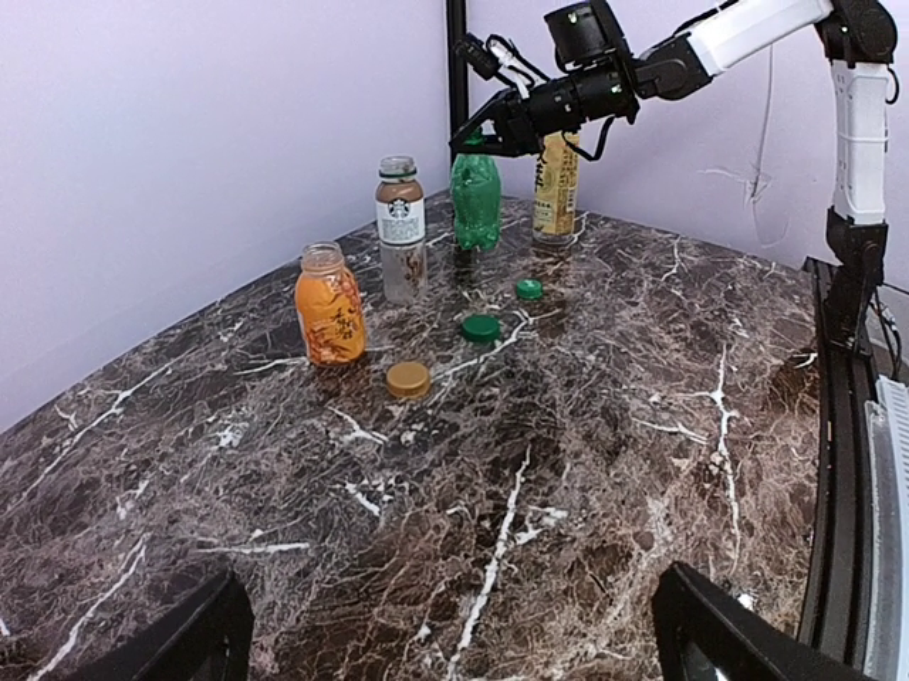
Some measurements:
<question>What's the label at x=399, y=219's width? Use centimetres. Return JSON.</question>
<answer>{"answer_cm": 5.1}</answer>
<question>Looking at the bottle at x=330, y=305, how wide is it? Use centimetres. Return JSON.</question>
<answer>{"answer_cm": 6.0}</answer>
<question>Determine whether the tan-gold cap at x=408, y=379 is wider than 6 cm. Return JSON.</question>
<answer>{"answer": false}</answer>
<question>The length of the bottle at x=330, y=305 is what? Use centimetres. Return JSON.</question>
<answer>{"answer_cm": 11.9}</answer>
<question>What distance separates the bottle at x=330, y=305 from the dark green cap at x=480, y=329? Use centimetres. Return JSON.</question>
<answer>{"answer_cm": 15.9}</answer>
